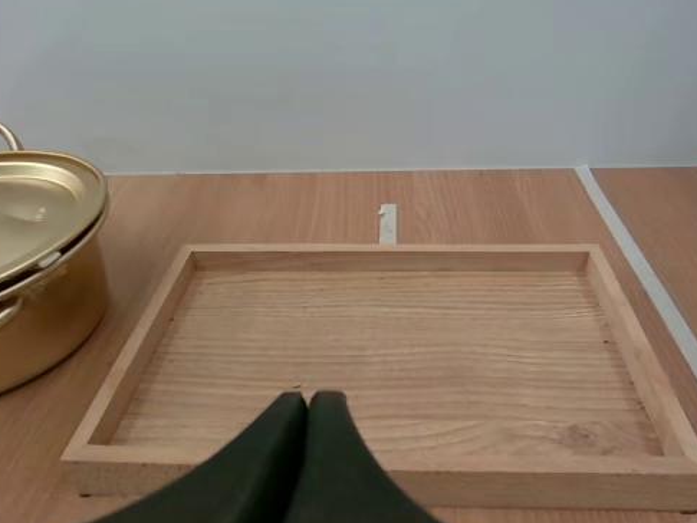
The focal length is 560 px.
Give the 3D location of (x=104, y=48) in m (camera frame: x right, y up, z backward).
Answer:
(-0.189, 0.166, -0.440)

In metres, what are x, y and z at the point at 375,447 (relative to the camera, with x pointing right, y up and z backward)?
(0.012, -0.082, -0.246)

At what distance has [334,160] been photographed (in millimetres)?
482

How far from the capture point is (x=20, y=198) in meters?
0.32

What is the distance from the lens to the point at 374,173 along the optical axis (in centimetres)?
48.1

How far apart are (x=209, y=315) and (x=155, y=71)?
230 millimetres

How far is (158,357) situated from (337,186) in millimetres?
219

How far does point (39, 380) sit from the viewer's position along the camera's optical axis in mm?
305

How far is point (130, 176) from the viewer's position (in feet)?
1.66

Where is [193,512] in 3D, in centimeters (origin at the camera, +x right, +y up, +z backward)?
(-1.8, -2.9, -6.5)

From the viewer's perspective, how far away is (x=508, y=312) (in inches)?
12.29

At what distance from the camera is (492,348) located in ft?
0.95

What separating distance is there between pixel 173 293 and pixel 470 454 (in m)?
0.19

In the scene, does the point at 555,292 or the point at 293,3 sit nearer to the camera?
the point at 555,292

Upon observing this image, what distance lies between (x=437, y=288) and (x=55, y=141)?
36.6 cm

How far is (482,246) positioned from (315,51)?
8.10 inches

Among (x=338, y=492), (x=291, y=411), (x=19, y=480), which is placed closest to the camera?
(x=338, y=492)

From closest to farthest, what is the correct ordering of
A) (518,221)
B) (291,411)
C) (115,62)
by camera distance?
(291,411) → (518,221) → (115,62)

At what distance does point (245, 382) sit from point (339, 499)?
219mm

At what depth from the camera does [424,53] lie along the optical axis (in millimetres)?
423

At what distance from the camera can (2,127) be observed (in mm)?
377

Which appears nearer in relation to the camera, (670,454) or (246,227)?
(670,454)
